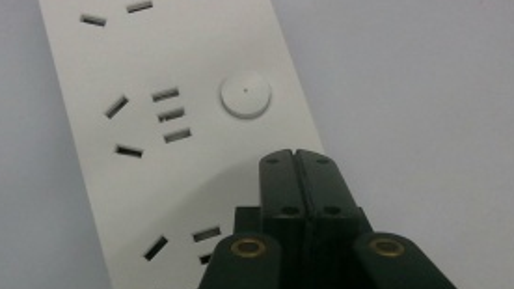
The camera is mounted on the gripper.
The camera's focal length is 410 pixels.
the white plastic four-socket power strip at pixel [183, 96] to the round button at pixel [246, 92] dist:
1.9 cm.
grip width for the round button at pixel [246, 92]:
1.4 cm.
